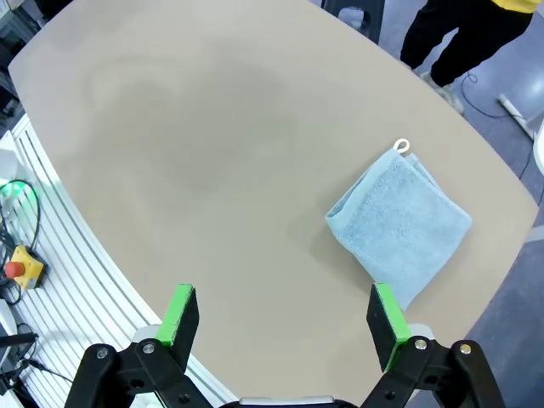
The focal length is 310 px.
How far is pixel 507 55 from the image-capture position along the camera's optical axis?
1.445 meters

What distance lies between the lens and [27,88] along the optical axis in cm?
53.4

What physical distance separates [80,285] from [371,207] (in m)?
0.605

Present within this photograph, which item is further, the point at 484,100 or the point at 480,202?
the point at 484,100

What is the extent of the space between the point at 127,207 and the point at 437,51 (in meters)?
1.813

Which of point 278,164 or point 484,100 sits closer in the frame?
point 278,164

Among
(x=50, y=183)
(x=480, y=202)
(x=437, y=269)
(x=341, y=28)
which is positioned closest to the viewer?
(x=437, y=269)

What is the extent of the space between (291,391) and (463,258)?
0.335m

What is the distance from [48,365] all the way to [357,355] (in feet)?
2.306

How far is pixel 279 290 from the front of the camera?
426mm

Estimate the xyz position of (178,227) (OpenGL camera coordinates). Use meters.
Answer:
(-0.144, -0.029, -0.450)

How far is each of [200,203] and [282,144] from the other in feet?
0.507

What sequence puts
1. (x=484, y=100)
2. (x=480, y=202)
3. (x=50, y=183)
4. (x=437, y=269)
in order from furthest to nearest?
1. (x=484, y=100)
2. (x=50, y=183)
3. (x=480, y=202)
4. (x=437, y=269)

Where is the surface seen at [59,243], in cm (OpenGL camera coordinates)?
(-49.7, -8.2, -59.2)

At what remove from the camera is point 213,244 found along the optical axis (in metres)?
0.443

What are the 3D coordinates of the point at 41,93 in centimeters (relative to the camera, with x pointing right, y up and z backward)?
(-53.1, 26.3, -52.7)

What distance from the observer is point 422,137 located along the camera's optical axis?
0.466m

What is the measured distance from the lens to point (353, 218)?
401mm

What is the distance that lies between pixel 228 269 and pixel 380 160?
27.7 centimetres

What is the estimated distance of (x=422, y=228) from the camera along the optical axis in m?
0.413

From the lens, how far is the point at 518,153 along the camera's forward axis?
1.316m

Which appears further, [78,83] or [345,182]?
[78,83]

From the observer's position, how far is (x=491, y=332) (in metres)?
1.148
